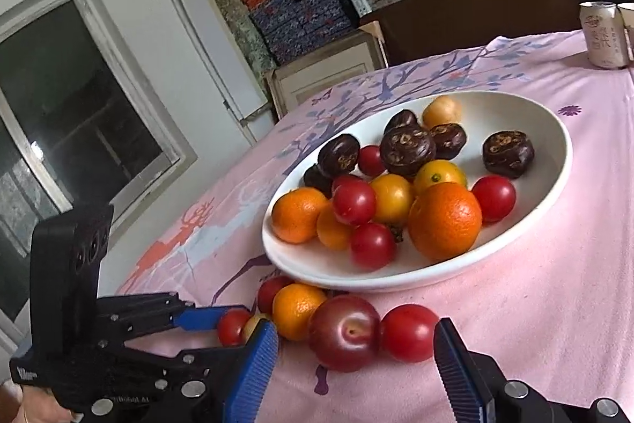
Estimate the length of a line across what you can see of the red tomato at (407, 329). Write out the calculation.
Real span ~ 2.8 cm
Opposite edges: (403, 361), (412, 304)
Span in the image = sqrt((412 - 403)**2 + (361 - 304)**2) = 58 px
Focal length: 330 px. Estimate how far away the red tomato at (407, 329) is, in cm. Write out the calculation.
Depth = focal length * real span / span in the image = 330 * 2.8 / 58 = 15.9 cm
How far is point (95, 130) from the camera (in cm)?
104.7
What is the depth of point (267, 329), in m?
0.11
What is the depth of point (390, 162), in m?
0.23
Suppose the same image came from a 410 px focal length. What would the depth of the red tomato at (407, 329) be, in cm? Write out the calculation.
Depth = focal length * real span / span in the image = 410 * 2.8 / 58 = 19.8 cm
